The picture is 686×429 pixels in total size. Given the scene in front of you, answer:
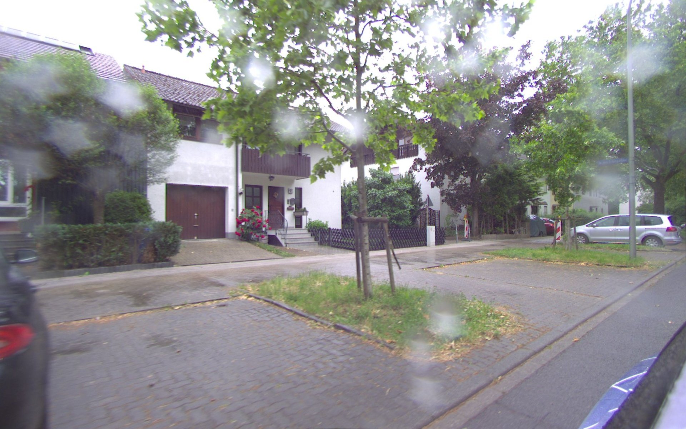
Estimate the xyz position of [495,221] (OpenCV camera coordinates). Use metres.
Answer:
(11.23, 0.72, 25.36)

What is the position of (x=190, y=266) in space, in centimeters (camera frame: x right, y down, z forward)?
(-416, 151, 1001)

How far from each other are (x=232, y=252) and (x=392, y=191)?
7898 mm

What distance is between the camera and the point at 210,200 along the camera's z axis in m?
14.9

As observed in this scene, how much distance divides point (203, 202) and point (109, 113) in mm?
5659

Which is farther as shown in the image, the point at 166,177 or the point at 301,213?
the point at 301,213

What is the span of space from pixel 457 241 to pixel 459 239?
173cm

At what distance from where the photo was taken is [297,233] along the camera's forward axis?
16895 millimetres

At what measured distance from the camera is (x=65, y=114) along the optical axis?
32.9ft

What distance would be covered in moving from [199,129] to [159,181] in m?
3.79

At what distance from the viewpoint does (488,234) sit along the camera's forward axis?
2182cm

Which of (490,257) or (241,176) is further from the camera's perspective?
(241,176)

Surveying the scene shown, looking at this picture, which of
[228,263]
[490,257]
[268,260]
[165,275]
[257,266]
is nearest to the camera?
[165,275]

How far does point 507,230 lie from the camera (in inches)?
971

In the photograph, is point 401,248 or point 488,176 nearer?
point 401,248

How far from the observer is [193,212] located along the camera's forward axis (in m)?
14.4

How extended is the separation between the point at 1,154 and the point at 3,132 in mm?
584

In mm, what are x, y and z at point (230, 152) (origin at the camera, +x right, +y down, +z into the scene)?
(-4612, -2394, 15167)

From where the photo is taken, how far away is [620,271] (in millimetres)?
9558

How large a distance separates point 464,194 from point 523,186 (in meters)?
5.08

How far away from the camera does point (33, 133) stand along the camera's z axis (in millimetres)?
8641

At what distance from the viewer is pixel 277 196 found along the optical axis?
1810 cm

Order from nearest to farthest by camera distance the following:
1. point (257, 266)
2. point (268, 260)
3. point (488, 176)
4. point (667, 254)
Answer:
point (257, 266) < point (268, 260) < point (667, 254) < point (488, 176)
